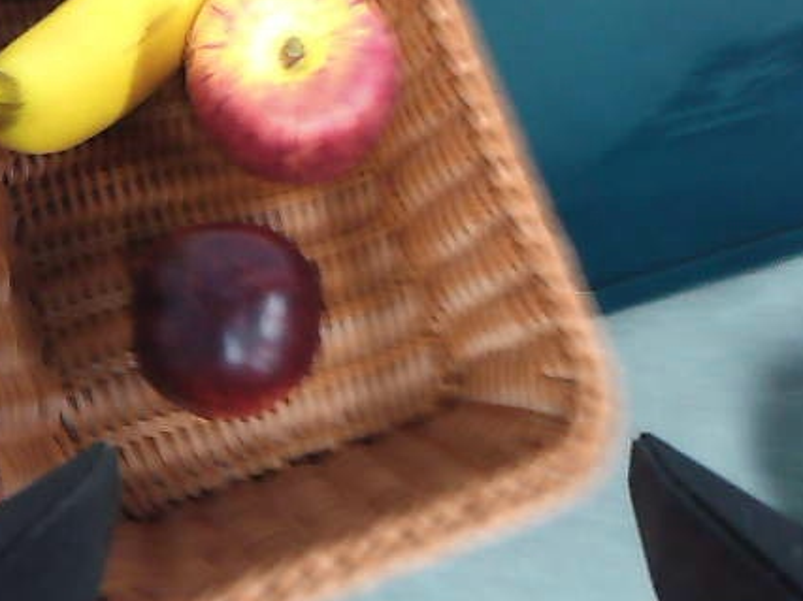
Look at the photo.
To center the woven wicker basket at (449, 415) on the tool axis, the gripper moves 2.4 centimeters right and 8.6 centimeters down.
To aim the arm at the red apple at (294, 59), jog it 2.7 centimeters left and 3.6 centimeters up.
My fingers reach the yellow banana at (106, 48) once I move 8.6 centimeters left, 3.8 centimeters up and 17.1 centimeters forward.
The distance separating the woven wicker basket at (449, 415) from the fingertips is 18.1 centimeters.
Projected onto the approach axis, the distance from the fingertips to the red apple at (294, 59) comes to 16.3 centimeters.
